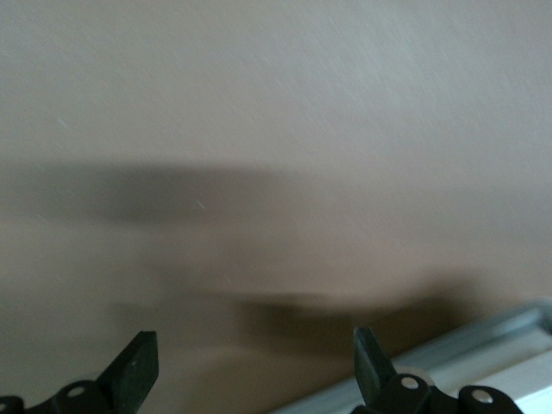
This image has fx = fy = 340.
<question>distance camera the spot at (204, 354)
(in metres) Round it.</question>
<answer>0.21 m</answer>
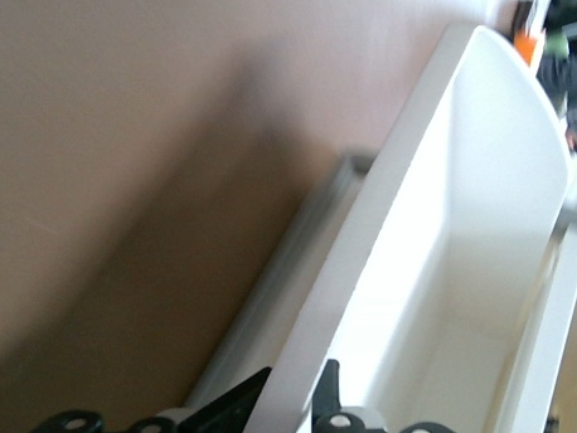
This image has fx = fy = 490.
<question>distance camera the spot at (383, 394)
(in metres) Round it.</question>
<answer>0.27 m</answer>
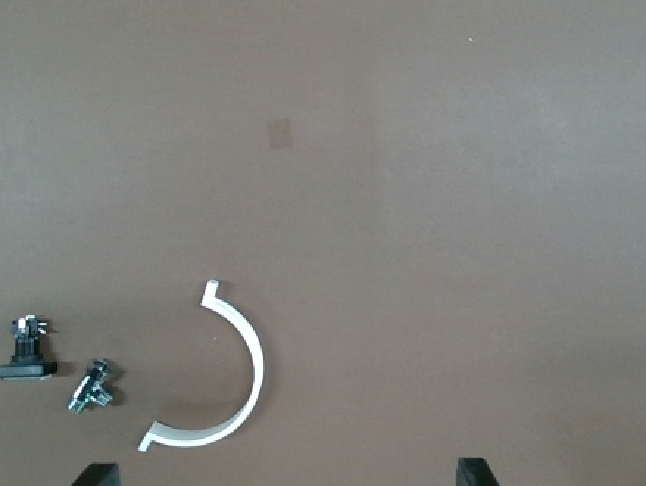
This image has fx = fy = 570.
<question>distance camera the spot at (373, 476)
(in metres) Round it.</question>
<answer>0.62 m</answer>
